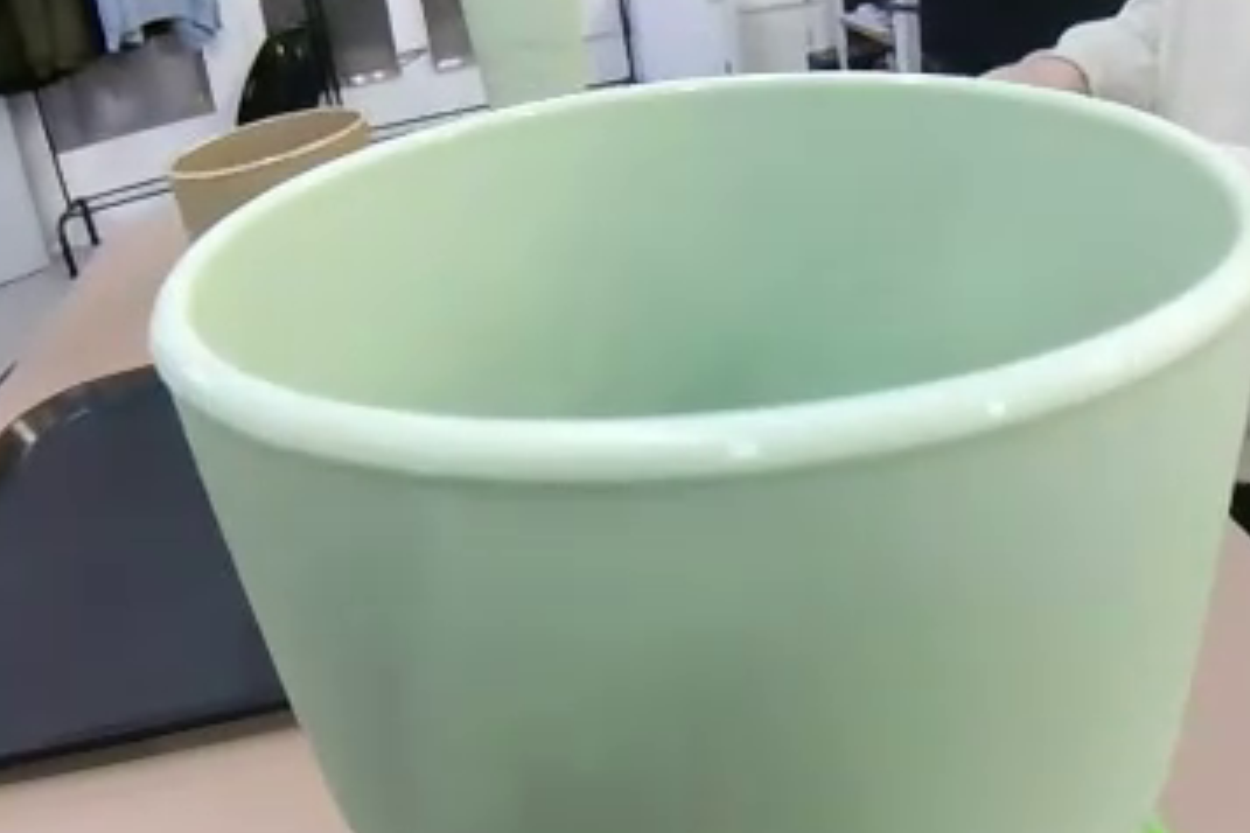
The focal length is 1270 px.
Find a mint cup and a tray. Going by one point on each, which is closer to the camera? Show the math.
Mint cup: pixel (716, 470), depth ≈ 5.7 cm
Tray: pixel (78, 621), depth ≈ 47.9 cm
Compare the depths: 5.7 < 47.9
Answer: mint cup
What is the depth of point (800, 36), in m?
4.205
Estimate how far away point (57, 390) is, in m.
0.706
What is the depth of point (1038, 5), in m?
2.139
